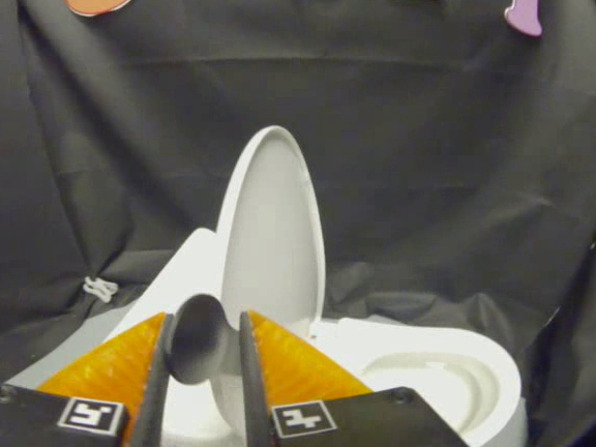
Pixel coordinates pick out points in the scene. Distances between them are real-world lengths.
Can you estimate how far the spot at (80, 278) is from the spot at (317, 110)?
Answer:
The real-world distance between the spot at (317, 110) and the spot at (80, 278) is approximately 1.09 metres.
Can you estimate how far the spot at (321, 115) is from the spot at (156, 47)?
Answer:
The real-world distance between the spot at (156, 47) and the spot at (321, 115) is approximately 0.50 metres.
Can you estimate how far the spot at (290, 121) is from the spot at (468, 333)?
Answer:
The real-world distance between the spot at (468, 333) and the spot at (290, 121) is approximately 0.72 metres.
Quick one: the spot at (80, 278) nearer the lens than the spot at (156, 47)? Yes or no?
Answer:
No.
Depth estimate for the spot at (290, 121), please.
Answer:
The range from the camera to the spot at (290, 121) is 0.85 metres.
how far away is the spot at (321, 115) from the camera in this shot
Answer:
The camera sees the spot at (321, 115) at a depth of 0.83 metres.
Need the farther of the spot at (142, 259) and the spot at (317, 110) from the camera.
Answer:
Between the spot at (142, 259) and the spot at (317, 110), the greater distance from the camera belongs to the spot at (142, 259).
